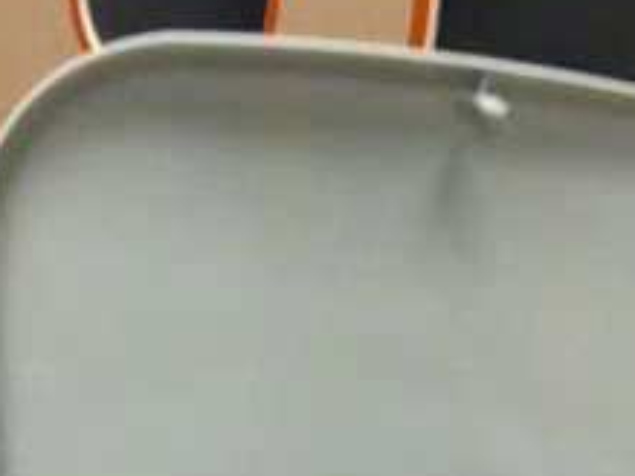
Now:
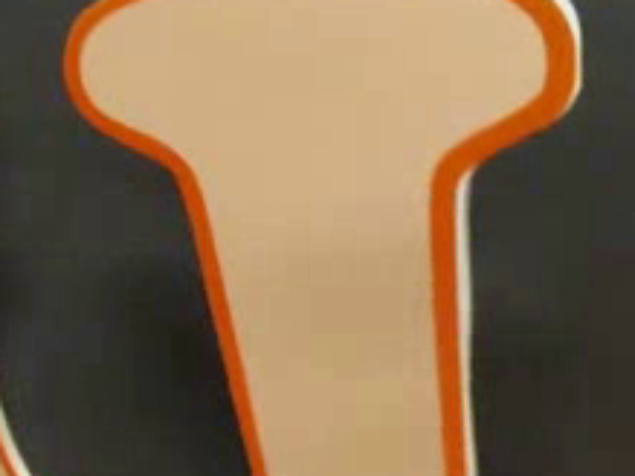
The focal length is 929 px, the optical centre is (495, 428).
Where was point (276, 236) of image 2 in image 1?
out of view
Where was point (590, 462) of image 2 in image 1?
[537, 33]
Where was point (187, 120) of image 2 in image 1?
out of view
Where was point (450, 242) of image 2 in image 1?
out of view
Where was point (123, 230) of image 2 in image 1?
out of view
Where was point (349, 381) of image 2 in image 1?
out of view
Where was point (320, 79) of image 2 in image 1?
out of view
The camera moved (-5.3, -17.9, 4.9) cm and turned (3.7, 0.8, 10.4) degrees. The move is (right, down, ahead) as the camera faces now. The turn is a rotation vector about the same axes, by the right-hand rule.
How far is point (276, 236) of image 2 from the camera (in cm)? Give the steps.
Match in image 1: out of view, so can't triangulate
Depth by eye: about 25.4 cm
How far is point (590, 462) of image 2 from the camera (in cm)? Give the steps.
Match in image 1: (537, 33)
Lens distortion: too large to triangulate
Depth by eye: about 32.3 cm
